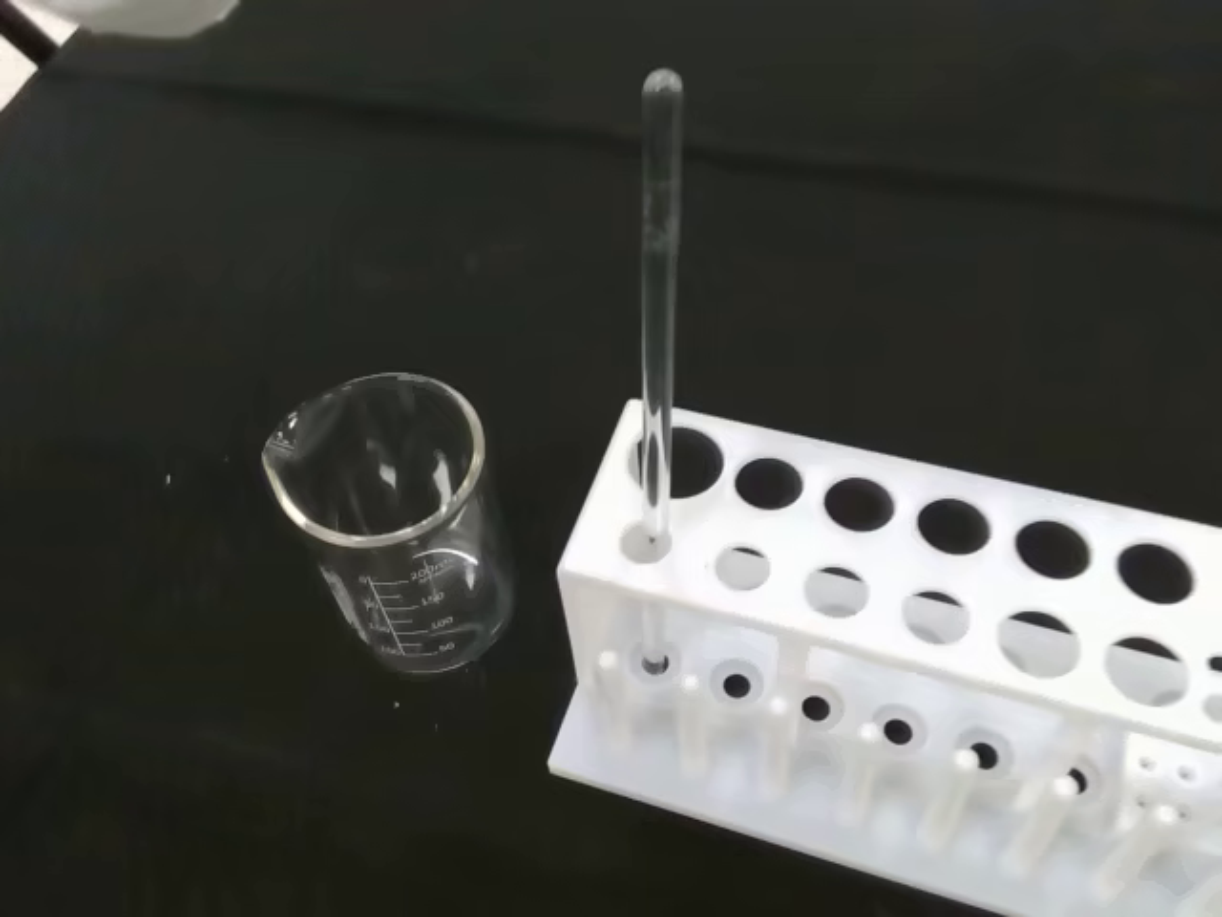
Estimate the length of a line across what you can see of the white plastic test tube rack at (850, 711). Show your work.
Actual span: about 13.1 cm
Opposite edges: (862, 867), (949, 470)
Span in pixels = sqrt((949 - 862)^2 + (867 - 470)^2) = 406 px
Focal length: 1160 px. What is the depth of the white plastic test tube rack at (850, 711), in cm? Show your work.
Distance = focal length * actual span / span in pixels = 1160 * 13.1 / 406 = 37.4 cm
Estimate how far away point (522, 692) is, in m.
0.42
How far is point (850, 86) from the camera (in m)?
0.62
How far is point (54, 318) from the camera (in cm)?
55.3
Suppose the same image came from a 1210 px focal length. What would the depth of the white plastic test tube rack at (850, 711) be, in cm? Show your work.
Distance = focal length * actual span / span in pixels = 1210 * 13.1 / 406 = 39.0 cm
